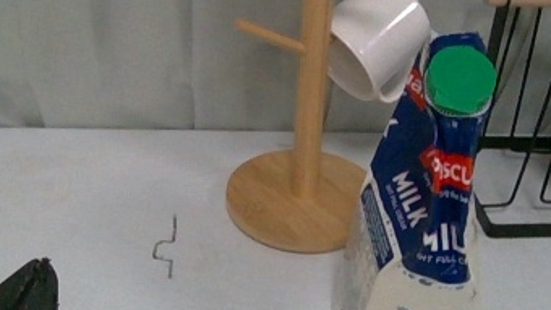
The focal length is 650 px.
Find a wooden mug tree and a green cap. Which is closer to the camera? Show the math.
Wooden mug tree: pixel (290, 197), depth ≈ 51.8 cm
Green cap: pixel (461, 72), depth ≈ 29.1 cm
Comparison: 29.1 < 51.8
Answer: green cap
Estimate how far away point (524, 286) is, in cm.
45.9
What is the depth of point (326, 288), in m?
0.453
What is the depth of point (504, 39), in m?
0.515
